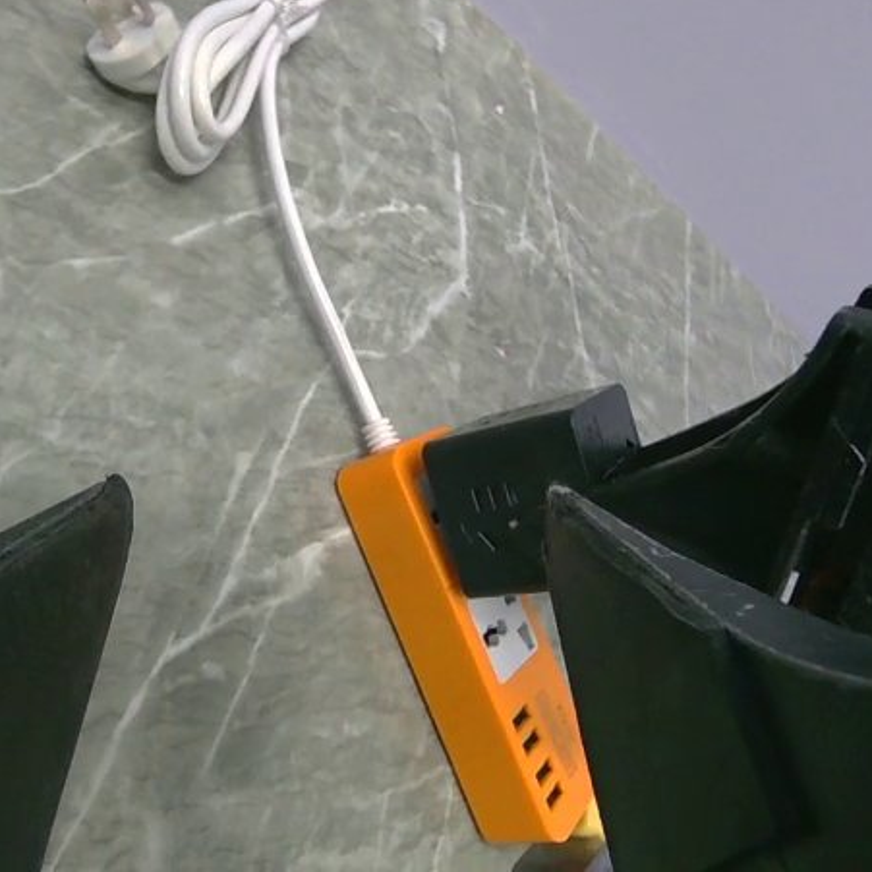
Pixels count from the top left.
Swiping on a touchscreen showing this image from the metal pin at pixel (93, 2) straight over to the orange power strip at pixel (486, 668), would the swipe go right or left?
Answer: Right
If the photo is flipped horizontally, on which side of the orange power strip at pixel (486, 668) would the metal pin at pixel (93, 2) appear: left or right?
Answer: Right
